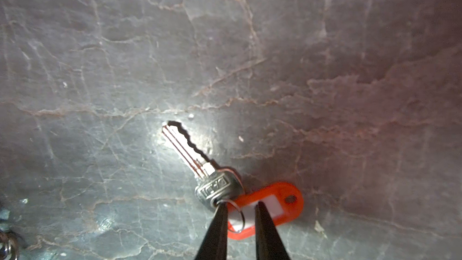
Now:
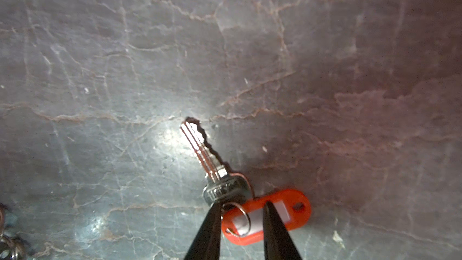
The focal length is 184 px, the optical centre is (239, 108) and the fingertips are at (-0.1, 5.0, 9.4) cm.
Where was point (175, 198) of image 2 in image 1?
[156, 189]
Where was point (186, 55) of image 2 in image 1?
[157, 46]
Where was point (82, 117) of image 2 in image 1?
[62, 111]
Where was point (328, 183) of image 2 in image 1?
[306, 172]
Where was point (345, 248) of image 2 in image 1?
[328, 238]
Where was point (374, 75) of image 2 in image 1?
[346, 60]
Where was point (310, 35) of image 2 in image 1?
[279, 21]
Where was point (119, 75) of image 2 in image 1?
[95, 69]
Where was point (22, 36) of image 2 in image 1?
[1, 33]
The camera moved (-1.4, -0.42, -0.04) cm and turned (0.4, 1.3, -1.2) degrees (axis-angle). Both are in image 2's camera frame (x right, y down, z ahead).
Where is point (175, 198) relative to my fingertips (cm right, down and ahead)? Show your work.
In image 1: (156, 189)
Lens distortion: small
Without the rotation = (156, 189) rotated by (-0.4, -1.3, 1.2) degrees = (149, 190)
Shift in x = 149 - 175 = -26 px
Pixels from centre = 149 - 239 = -90 px
Depth = (focal length × move right - pixels from centre × move ahead) / shift = (184 × (-1.4) - (-90) × (-0.04)) / (-26) = (-257.6 - 3.6) / (-26) = -261.2 / (-26) = 10.0 cm
Right of the camera ≈ -3.5 cm
Down from the camera ≈ 4.6 cm
Offset = (right, down, depth) - fingertips = (-3.5, 4.6, 10.0) - (-0.1, 5.0, 9.4) = (-3.4, -0.4, 0.6) cm
Between the fingers? maybe
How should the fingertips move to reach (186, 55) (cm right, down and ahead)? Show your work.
In image 1: (157, 46)
Lens distortion: small
Without the rotation = (157, 46) rotated by (-0.4, -1.3, 1.2) degrees = (153, 45)
Shift in x = 153 - 186 = -33 px
Pixels from centre = 153 - 239 = -86 px
Depth = (focal length × move right - pixels from centre × move ahead) / shift = (184 × (-1.4) - (-86) × (-0.04)) / (-33) = (-257.6 - 3.44) / (-33) = -261.04 / (-33) = 7.9 cm
Right of the camera ≈ -2.3 cm
Down from the camera ≈ -2.1 cm
Offset = (right, down, depth) - fingertips = (-2.3, -2.1, 7.9) - (-0.1, 5.0, 9.4) = (-2.2, -7.1, -1.5) cm
Between the fingers? no
